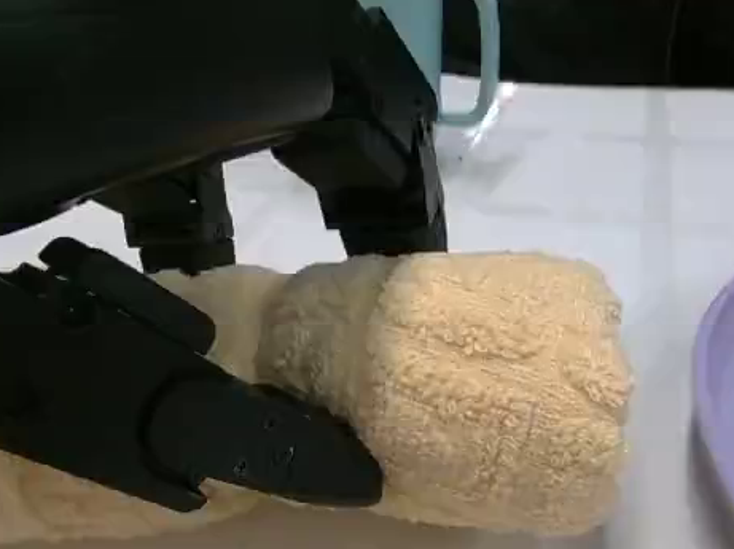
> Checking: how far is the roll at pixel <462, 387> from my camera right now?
0.112 m
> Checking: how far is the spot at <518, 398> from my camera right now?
0.111 m
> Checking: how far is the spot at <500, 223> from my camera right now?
0.288 m
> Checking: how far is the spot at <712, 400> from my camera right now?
0.166 m
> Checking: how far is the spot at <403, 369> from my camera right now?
0.113 m
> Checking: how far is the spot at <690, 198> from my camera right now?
0.289 m
